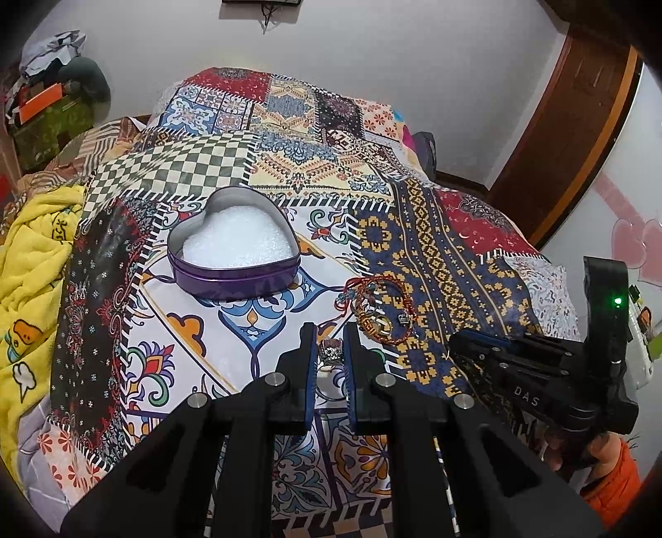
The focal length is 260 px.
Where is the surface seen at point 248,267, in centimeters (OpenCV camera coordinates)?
(-5.4, 0.0, 16.0)

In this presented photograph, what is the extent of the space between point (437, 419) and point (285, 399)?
0.05 m

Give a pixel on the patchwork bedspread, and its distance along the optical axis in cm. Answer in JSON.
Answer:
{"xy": [232, 331], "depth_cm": 15.6}

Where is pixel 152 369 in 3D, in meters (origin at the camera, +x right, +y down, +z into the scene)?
(-0.115, 0.066, 0.123)

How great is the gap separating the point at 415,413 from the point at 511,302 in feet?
0.72

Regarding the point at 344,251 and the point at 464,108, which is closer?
the point at 344,251

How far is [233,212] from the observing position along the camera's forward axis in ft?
0.68

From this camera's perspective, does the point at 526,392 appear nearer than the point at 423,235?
Yes

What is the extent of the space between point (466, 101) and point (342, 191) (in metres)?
1.75

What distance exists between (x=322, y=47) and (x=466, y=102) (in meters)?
1.04

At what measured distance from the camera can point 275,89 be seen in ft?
1.95

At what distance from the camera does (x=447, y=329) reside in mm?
221

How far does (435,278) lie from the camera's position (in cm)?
26.2

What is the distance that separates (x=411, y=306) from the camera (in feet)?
0.73

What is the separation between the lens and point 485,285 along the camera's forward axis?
9.43 inches

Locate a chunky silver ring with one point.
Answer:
[331,352]

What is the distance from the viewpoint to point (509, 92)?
3.992 feet

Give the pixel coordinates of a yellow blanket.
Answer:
(32, 257)

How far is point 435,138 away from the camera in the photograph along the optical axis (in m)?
1.57

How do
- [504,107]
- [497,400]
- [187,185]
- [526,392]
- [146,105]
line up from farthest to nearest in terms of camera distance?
1. [504,107]
2. [146,105]
3. [187,185]
4. [497,400]
5. [526,392]

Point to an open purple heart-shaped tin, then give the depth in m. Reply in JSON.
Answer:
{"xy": [233, 265], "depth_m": 0.171}
